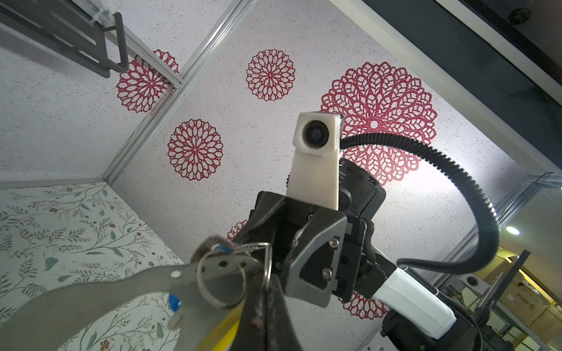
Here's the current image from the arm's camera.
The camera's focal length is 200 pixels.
The depth of the spot at pixel (428, 234) exceeds that of the spot at pixel (323, 135) by 18 inches.
The spot at pixel (395, 331) has a depth from the camera of 14 inches.
Measured in 3D, the distance from the spot at pixel (191, 249) to the spot at pixel (395, 331) is 24 inches.
The actual distance between the spot at pixel (323, 135) and the spot at pixel (428, 234) is close to 28 inches.
Of the spot at pixel (117, 190) and the spot at pixel (288, 267), the more distant from the viewpoint is the spot at pixel (117, 190).
The spot at pixel (409, 223) sits 25 inches from the camera.
